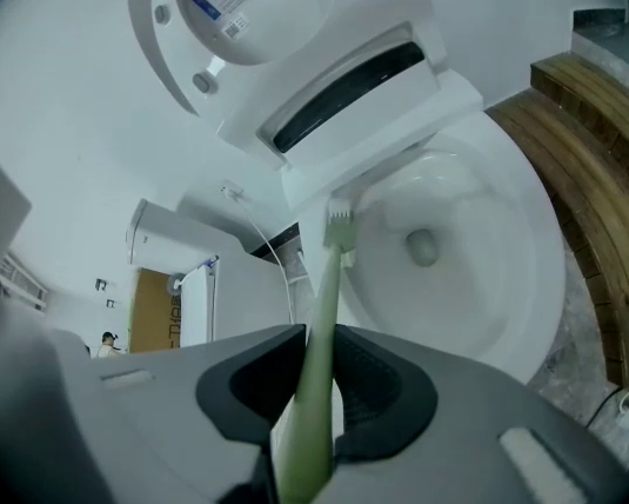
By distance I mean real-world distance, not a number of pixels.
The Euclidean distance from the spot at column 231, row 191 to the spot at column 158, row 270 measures 19.6 inches.
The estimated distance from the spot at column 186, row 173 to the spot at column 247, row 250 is 21.7 inches.
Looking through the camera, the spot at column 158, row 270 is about 25.8 inches away.
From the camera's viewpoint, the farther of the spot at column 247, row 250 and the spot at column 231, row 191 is the spot at column 247, row 250.
